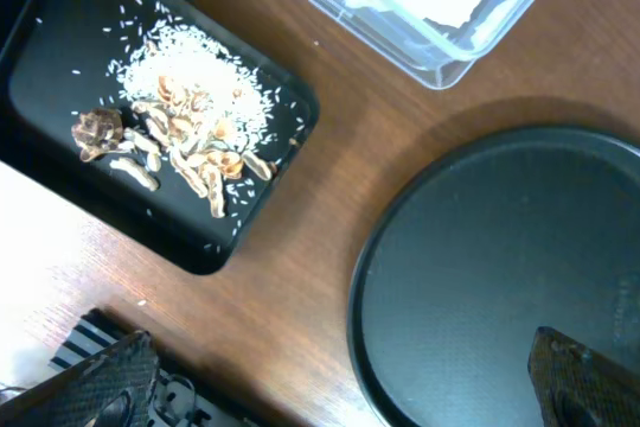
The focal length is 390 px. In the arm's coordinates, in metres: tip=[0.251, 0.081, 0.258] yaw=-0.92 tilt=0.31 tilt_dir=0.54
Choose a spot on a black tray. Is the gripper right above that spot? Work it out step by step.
Black tray: at (59, 43)
Going straight down, the gripper lands at: (335, 208)
Error right in the image ≈ -0.238 m
Error up in the image ≈ 0.142 m
Image right, in the arm's axes = (cos(yaw), sin(yaw)) = (cos(-0.92), sin(-0.92)) = (0.606, -0.796)
Image up, in the arm's axes = (-sin(yaw), cos(yaw)) = (0.796, 0.606)
Move = error right * image right + error up * image up = -0.238 * (0.606, -0.796) + 0.142 * (0.796, 0.606) = (-0.031, 0.275) m
Goal = tip + move = (0.251, 0.081) + (-0.031, 0.275) = (0.220, 0.356) m
Length of the move = sqrt((-0.031)^2 + 0.275^2) = 0.277 m
Lined up (within 0.02 m)? 0.277 >= 0.02, so no
